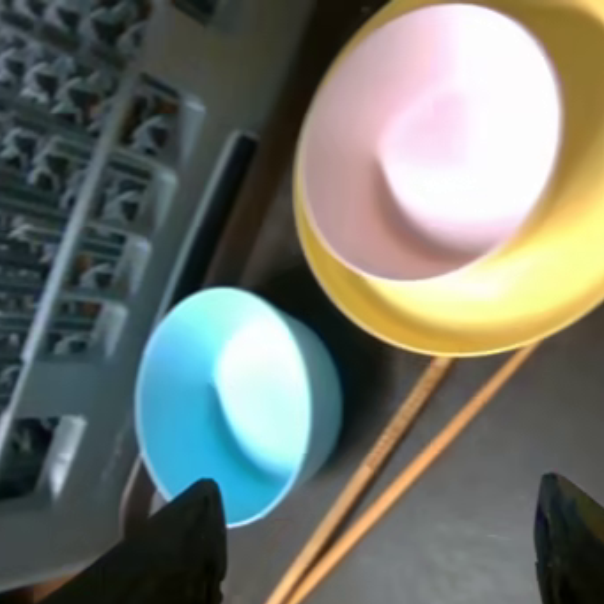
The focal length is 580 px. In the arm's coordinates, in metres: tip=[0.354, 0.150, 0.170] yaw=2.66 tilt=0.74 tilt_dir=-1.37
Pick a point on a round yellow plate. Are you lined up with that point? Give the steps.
Round yellow plate: pixel (470, 312)
Going straight down, the gripper lands at: (575, 440)
Gap right in the image ≈ -0.044 m
Gap up in the image ≈ 0.057 m
Image right, in the arm's axes = (cos(yaw), sin(yaw)) = (cos(2.66), sin(2.66)) = (-0.886, 0.463)
Image up, in the arm's axes = (-sin(yaw), cos(yaw)) = (-0.463, -0.886)
Move = gap right · image right + gap up · image up = -0.044 · (-0.886, 0.463) + 0.057 · (-0.463, -0.886) = (0.013, -0.071) m
Goal = tip + move = (0.354, 0.150) + (0.013, -0.071) = (0.367, 0.079) m
Length of the move = √(0.013² + (-0.071)²) = 0.072 m
Lined up (within 0.02 m)? 0.072 ≥ 0.02, so no
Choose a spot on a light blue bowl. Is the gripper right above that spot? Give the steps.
Light blue bowl: pixel (238, 378)
Going straight down, the gripper lands at: (575, 440)
Gap right in the image ≈ -0.189 m
Gap up in the image ≈ 0.027 m
Image right, in the arm's axes = (cos(yaw), sin(yaw)) = (cos(2.66), sin(2.66)) = (-0.886, 0.463)
Image up, in the arm's axes = (-sin(yaw), cos(yaw)) = (-0.463, -0.886)
Move = gap right · image right + gap up · image up = -0.189 · (-0.886, 0.463) + 0.027 · (-0.463, -0.886) = (0.155, -0.111) m
Goal = tip + move = (0.354, 0.150) + (0.155, -0.111) = (0.509, 0.039) m
Length of the move = √(0.155² + (-0.111)²) = 0.191 m
Lined up (within 0.02 m)? 0.191 ≥ 0.02, so no
